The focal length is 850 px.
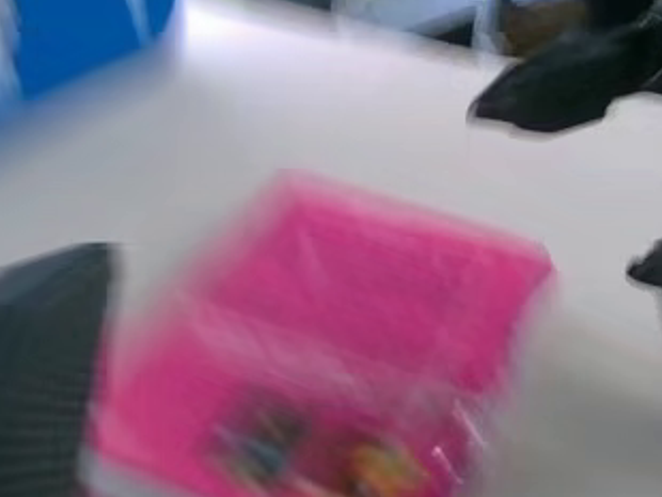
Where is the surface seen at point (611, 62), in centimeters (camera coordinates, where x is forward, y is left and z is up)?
(28.5, -9.6, 6.3)

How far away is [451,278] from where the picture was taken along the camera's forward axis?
15.79 inches

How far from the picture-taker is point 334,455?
0.306m

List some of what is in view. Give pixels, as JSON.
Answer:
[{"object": "pink book", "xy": [312, 397]}]

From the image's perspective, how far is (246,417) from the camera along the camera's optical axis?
1.056 feet

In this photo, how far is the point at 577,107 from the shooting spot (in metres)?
0.297

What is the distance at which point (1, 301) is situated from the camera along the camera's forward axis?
77mm

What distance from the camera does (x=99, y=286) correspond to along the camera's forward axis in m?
0.099

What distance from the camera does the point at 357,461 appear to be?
0.996 ft

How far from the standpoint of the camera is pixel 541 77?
0.286 meters
